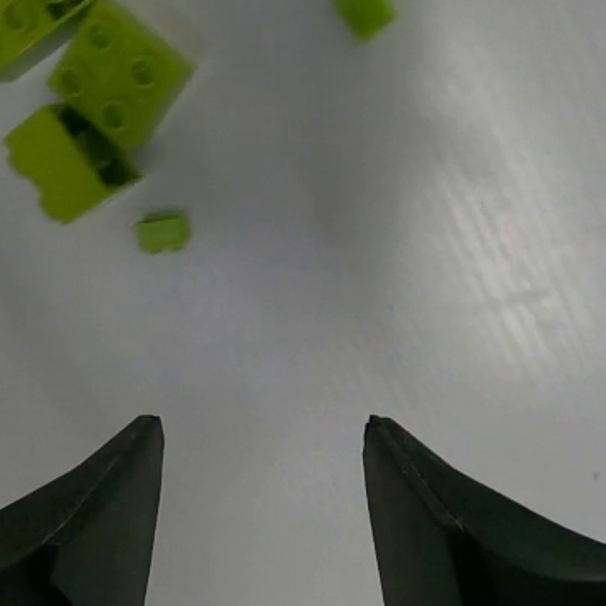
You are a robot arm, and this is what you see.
Measured at the fingertips, my distance to the lime brick @ x=119, y=72 is 4.7 in.
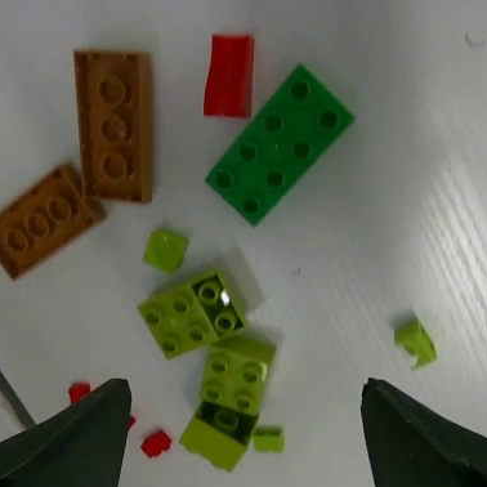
Measured at the fingertips, my distance to the orange brick @ x=114, y=83 is 6.0 in.
